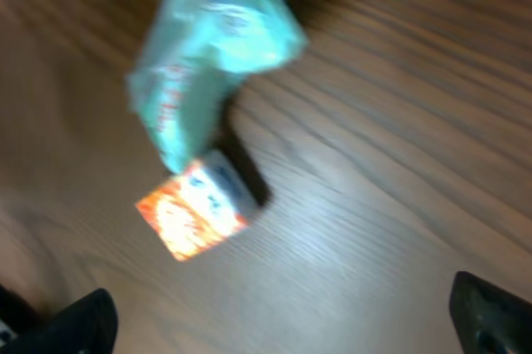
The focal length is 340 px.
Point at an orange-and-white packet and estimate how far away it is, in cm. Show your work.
Position in the image: (200, 208)
Endpoints: (175, 175), (223, 239)
Size in the image = sqrt((223 - 175)^2 + (239 - 175)^2) = 80 px
Real size: about 5.1 cm
Depth = focal length * real size / size in the image = 340 * 5.1 / 80 = 21.7 cm
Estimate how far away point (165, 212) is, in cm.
22.9
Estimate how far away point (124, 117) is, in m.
0.256
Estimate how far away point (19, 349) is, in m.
0.063
